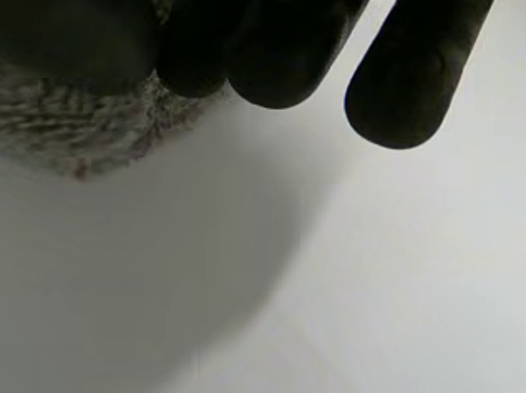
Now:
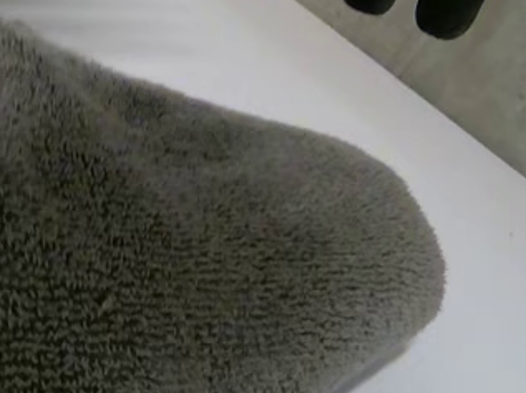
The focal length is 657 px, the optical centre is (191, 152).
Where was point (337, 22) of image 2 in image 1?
out of view
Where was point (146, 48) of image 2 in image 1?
out of view
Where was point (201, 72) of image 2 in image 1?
out of view
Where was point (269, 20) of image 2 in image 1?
out of view
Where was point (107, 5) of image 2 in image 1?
out of view
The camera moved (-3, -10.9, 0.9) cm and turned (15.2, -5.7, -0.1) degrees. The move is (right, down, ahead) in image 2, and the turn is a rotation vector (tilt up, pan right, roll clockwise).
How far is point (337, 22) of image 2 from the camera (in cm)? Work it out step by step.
Match in image 1: out of view, so can't triangulate
Depth by eye ≈ 69.9 cm
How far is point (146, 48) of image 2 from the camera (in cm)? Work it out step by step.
Match in image 1: out of view, so can't triangulate
Depth by eye ≈ 44.9 cm
